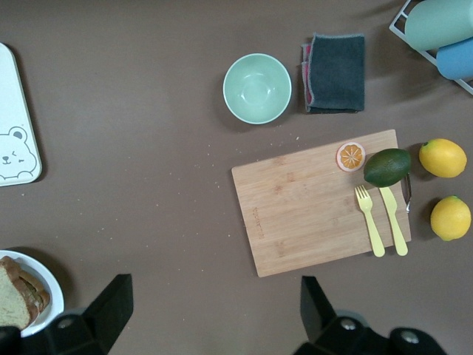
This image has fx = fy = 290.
- distance from camera to the fork at 365,201?
- Close to 22.2 inches.
- how wide the orange slice at 350,154 is?
- Maybe 2.2 inches.
